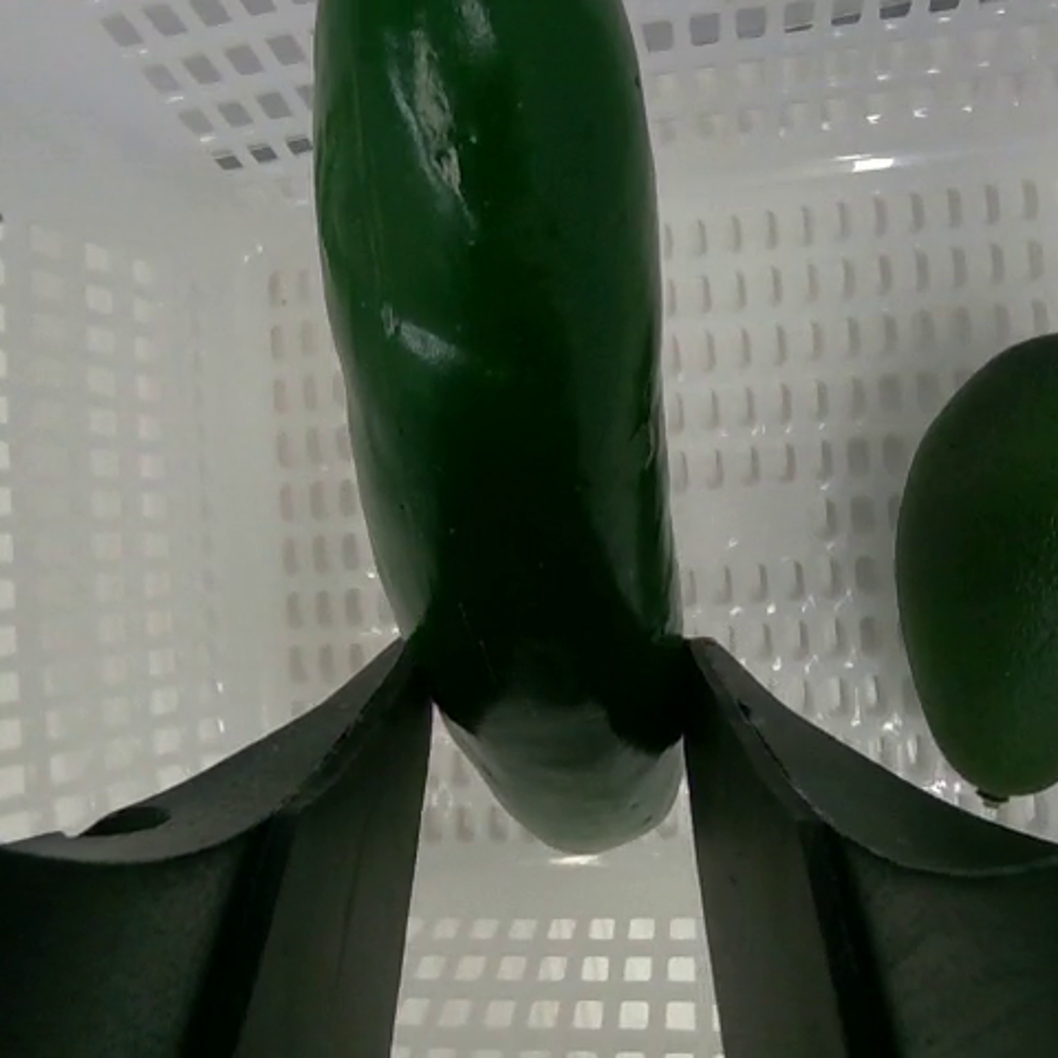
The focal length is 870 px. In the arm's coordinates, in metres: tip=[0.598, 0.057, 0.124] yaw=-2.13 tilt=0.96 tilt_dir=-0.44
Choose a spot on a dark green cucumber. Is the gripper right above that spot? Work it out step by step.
Dark green cucumber: at (483, 164)
Spot straight below the gripper: (557, 653)
Gap right in the image: about 0.006 m, ignoring height (the point only appears left of the landing spot because of the viewpoint)
Gap up in the image: about 0.049 m
Image right, in the arm's axes = (cos(yaw), sin(yaw)) = (cos(-2.13), sin(-2.13)) = (-0.531, -0.848)
Image up, in the arm's axes = (-sin(yaw), cos(yaw)) = (0.848, -0.531)
Move = gap right * image right + gap up * image up = 0.006 * (-0.531, -0.848) + 0.049 * (0.848, -0.531) = (0.038, -0.031) m
Target = tip + move = (0.598, 0.057) + (0.038, -0.031) = (0.636, 0.026) m
Distance to move = sqrt(0.038^2 + (-0.031)^2) = 0.049 m
Lined up (within 0.02 m)? 0.049 >= 0.02, so no
